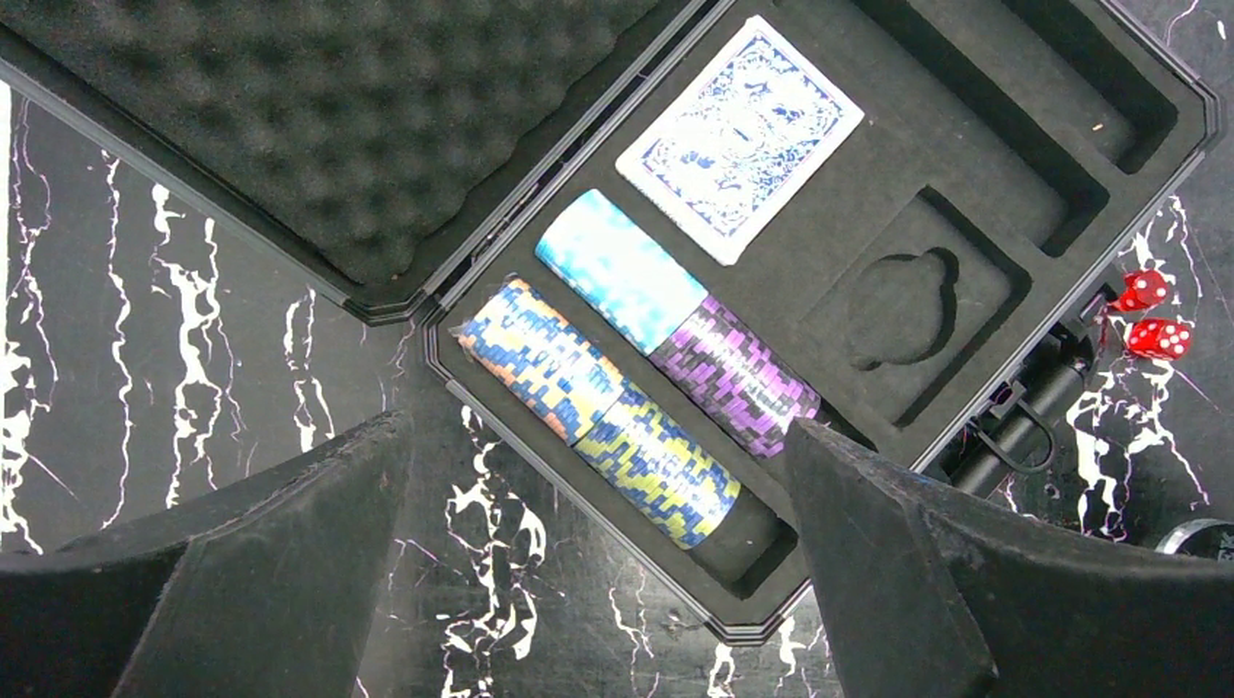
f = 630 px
How long is the teal chip roll at (x=614, y=265) from one end to the other in m? No need to be exact. Answer: 0.07 m
Could you tell me the width of the blue-backed card deck at (x=760, y=119) in m? No need to be exact. Answer: 0.09 m
Work out how far the purple roll at (x=713, y=356) is from the camera's viewpoint. Answer in m. No need to be exact. Answer: 0.26 m
Determine whether the teal chip roll at (x=614, y=265) is narrower than 0.02 m. Answer yes or no. Answer: No
i need the depth for the blue-backed card deck at (x=760, y=119)
Answer in m. No need to be exact. Answer: 0.27 m
